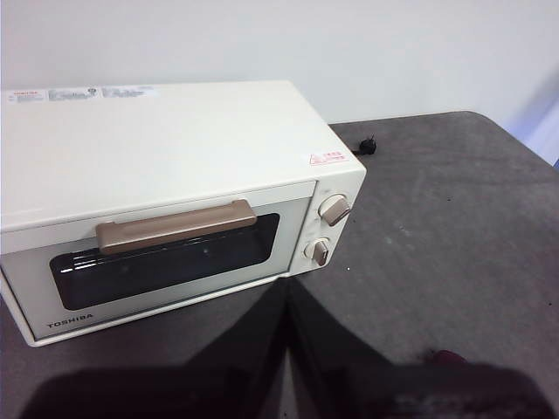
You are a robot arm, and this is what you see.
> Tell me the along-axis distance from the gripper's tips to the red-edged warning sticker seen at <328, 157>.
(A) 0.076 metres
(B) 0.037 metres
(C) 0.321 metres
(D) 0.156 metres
C
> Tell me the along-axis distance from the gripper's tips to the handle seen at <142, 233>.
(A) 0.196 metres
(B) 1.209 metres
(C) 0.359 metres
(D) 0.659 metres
A
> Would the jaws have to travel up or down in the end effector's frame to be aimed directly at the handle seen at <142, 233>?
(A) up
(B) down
B
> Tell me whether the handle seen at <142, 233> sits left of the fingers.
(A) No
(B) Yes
B
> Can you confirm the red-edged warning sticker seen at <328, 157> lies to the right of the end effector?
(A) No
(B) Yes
B
